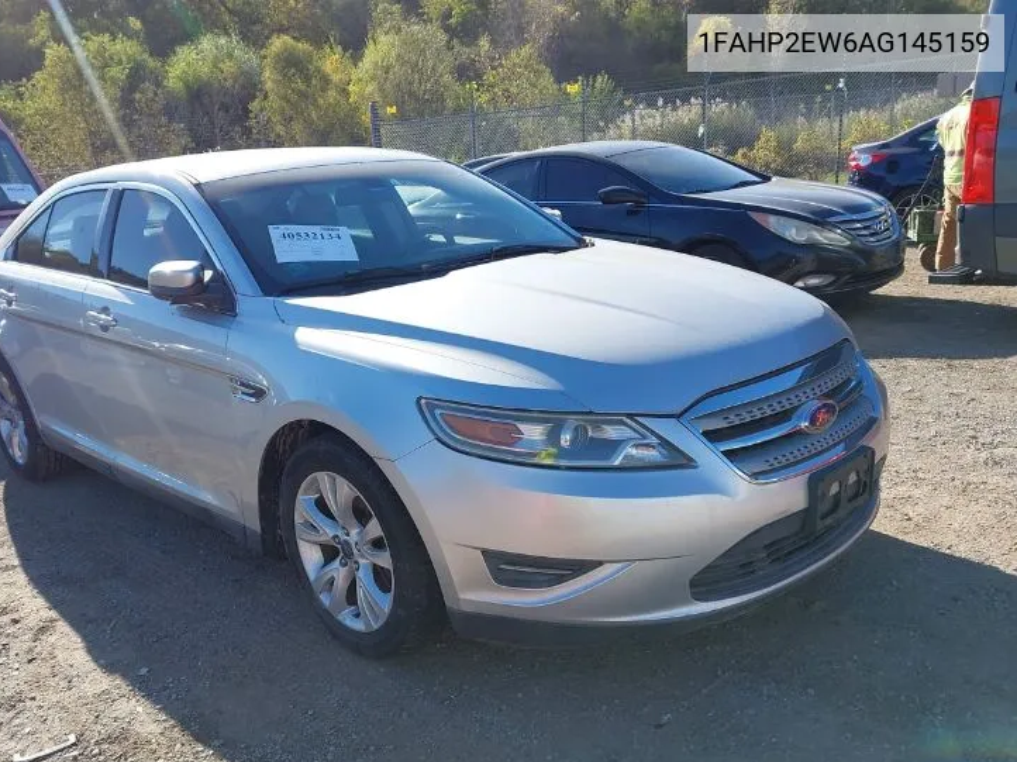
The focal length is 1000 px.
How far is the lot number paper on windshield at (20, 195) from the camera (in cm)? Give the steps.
Opposite edges: (3, 192), (37, 192)
Physical span ≈ 29.7 cm
Apparent span = 37 - 3 = 34 px
Distance from the camera = focal length * physical span / apparent span = 1000 * 29.7 / 34 = 873.5 cm
